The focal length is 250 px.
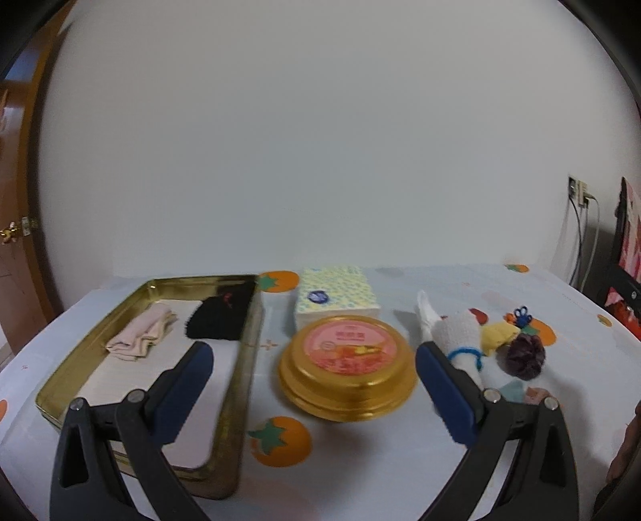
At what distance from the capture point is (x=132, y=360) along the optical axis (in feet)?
0.709

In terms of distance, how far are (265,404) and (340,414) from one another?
7.8 cm

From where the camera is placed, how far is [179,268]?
1.622ft

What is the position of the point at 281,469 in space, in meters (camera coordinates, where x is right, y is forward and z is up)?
(-0.023, 0.133, -0.138)

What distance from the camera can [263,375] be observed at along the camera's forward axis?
8.99 inches

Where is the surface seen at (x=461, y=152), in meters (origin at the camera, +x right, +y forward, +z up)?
(0.312, 0.399, 0.257)

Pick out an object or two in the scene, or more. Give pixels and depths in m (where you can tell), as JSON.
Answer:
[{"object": "tissue pack", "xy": [337, 297], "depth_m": 0.270}, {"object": "beige folded cloth", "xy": [140, 337], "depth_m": 0.234}, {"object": "black cloth", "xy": [218, 317], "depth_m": 0.281}, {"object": "white rolled towel", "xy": [457, 337], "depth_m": 0.203}, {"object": "purple scrunchie", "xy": [525, 357]}, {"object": "round gold tin", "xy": [347, 373], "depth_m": 0.162}]

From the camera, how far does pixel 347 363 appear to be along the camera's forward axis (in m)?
0.173

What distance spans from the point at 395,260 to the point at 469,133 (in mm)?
336

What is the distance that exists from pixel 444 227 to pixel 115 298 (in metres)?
0.706

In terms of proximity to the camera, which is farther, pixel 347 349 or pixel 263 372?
pixel 263 372

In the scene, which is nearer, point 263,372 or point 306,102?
point 263,372

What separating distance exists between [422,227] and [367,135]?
0.216m

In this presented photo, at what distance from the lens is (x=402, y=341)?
0.194 metres

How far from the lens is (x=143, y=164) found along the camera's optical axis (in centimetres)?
39.7

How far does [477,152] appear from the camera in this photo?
1.300 ft

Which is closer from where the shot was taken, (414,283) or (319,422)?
(319,422)

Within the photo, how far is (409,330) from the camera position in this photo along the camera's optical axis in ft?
0.951
